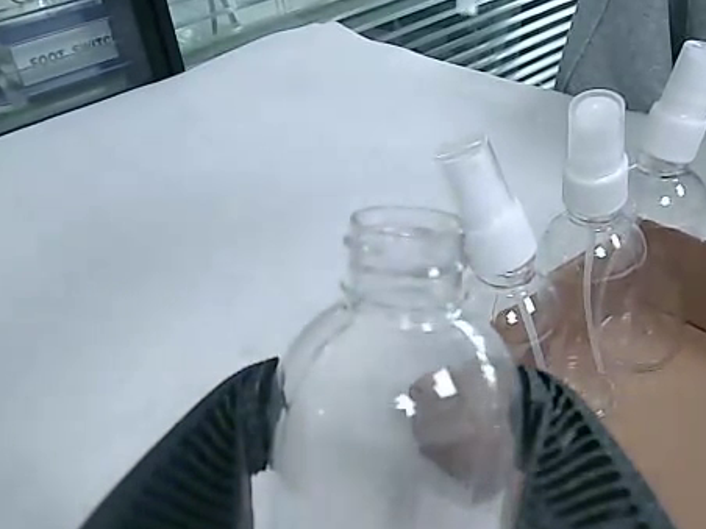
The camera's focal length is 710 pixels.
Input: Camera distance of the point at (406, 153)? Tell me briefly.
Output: The point at (406, 153) sits 0.548 m from the camera.
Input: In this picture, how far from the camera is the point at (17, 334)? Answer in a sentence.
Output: The distance from the camera to the point at (17, 334) is 0.416 m.
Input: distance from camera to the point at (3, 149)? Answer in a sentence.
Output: The point at (3, 149) has a depth from the camera of 0.628 m.
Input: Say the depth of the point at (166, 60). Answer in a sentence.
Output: From where the picture was taken, the point at (166, 60) is about 0.859 m away.
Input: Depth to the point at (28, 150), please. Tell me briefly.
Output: The depth of the point at (28, 150) is 0.620 m.
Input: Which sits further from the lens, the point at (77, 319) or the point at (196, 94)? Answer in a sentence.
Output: Between the point at (77, 319) and the point at (196, 94), the one that lies farther from the camera is the point at (196, 94).
